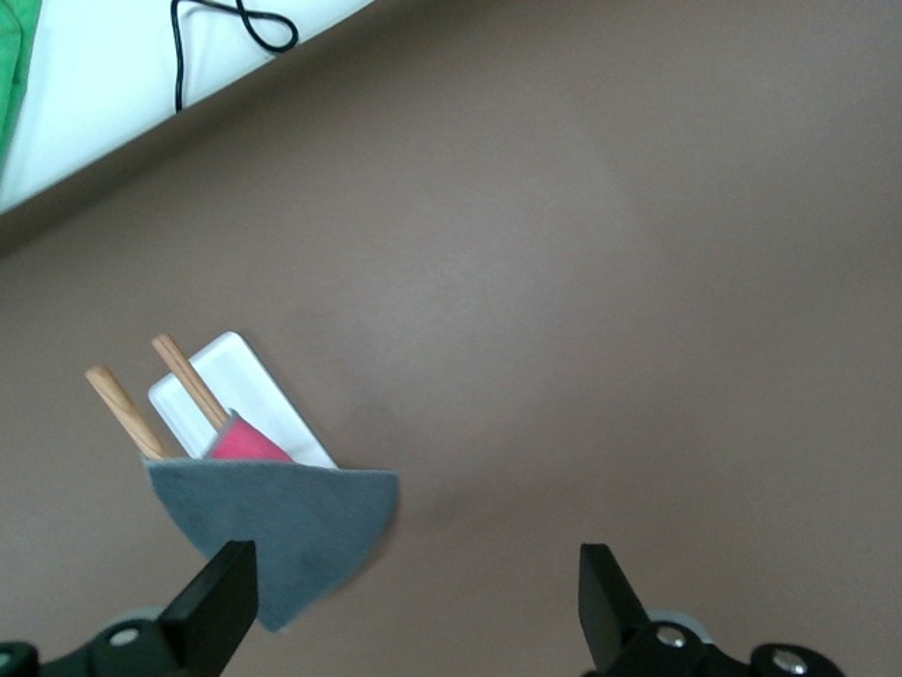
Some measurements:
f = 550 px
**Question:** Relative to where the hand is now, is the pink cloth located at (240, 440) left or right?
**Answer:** left

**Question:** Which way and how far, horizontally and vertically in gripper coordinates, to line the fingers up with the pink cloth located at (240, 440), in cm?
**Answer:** 17.9 cm left, then 4.9 cm down

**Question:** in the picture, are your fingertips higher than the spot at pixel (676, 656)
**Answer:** yes

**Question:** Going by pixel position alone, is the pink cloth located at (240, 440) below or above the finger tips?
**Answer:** above

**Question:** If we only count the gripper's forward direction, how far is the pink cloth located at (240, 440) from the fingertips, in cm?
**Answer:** 30.9 cm

